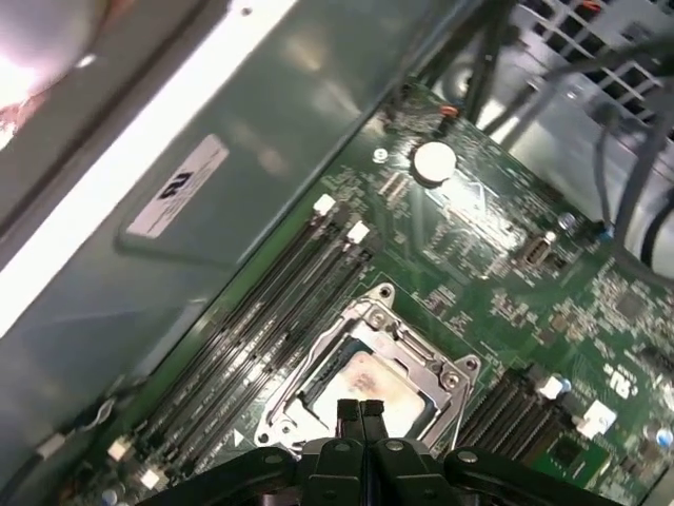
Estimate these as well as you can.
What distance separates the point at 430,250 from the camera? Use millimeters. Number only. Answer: 212
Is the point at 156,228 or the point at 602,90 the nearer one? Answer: point at 156,228
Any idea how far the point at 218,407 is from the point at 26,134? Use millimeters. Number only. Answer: 171
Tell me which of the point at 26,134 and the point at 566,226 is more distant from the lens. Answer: point at 566,226
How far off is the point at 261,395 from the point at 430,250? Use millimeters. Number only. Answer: 111
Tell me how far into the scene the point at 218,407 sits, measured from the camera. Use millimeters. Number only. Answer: 206
